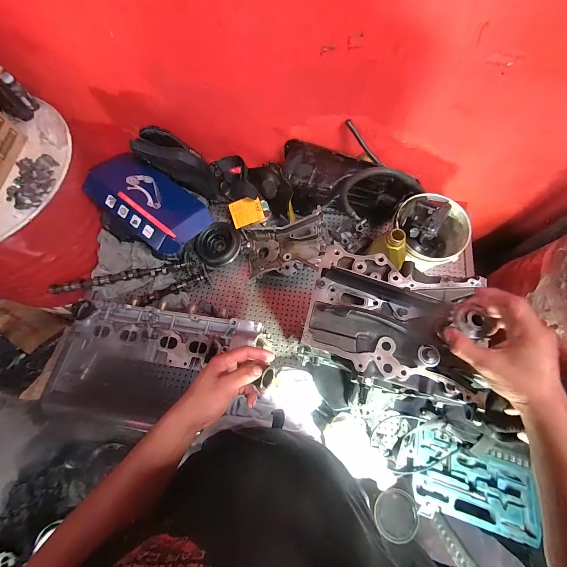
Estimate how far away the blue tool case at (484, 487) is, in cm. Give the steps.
Edge pixels: (413, 459), (539, 510)
Real size ~ 32.8 cm
Size in the image = sqrt((539 - 413)**2 + (510 - 459)**2) = 136 px
Focal length ~ 270 px
Depth = focal length * real size / size in the image = 270 * 32.8 / 136 = 65.1 cm
